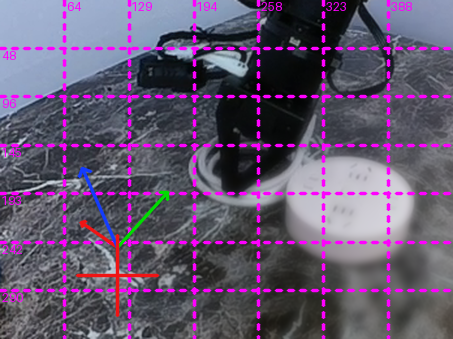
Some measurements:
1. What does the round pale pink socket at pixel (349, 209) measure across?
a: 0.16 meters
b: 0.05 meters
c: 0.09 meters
c
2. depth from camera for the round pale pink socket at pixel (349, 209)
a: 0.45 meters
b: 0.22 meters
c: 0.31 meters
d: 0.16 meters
c
